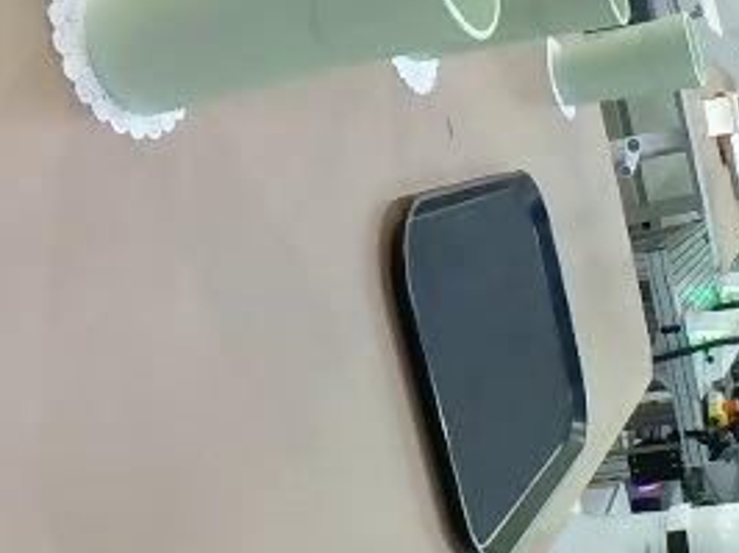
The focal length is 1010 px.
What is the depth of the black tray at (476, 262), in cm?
78.2
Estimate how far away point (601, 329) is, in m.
1.11
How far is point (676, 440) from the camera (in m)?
2.83
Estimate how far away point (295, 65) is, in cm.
37.9
